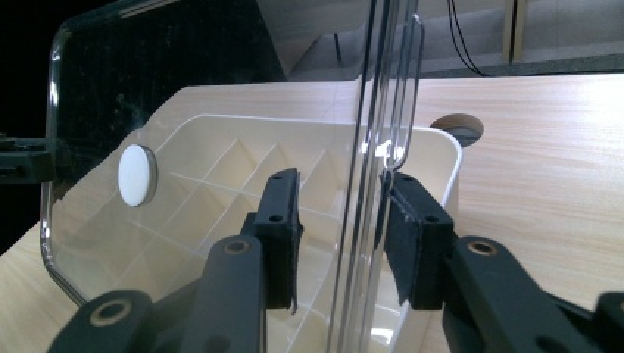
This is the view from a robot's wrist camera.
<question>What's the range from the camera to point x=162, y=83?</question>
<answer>It's 20.0 cm away.</answer>
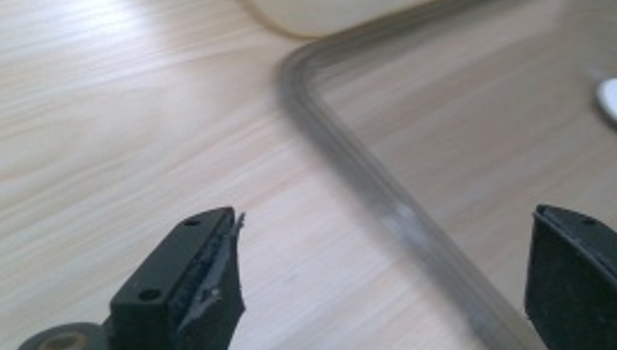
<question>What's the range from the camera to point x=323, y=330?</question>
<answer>It's 15.6 cm away.</answer>
